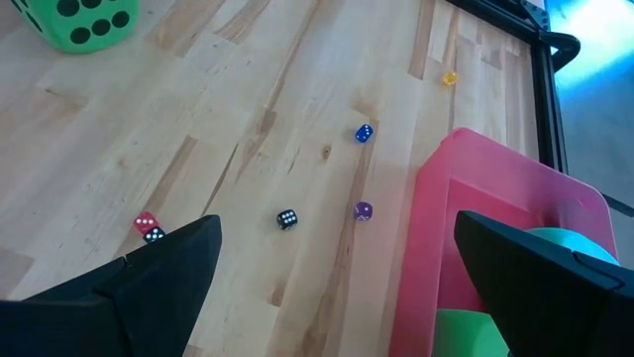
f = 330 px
Would you need to subtract from the red die at (146, 222)'s x-coordinate to reach the centre's x?
(A) no (B) yes
-> (A)
Which side of the red die at (146, 222), left or right from the camera's view, can a gripper come in from sideways with no risk of bumping the purple die at (362, 207)?
(A) right (B) left
-> (B)
When handing tools across in bottom-to-top image order, which of the red die at (146, 222) or the teal die at (82, 26) passes over first?
(A) the red die (B) the teal die
-> (A)
Would moving the purple die at (362, 207) rightward in the camera view bring it horizontally closer to the teal die at (82, 26)?
(A) yes (B) no
-> (B)
Seen from the camera, to align the gripper with the teal die at (82, 26), should I move the gripper right or left?
(A) left (B) right
-> (A)
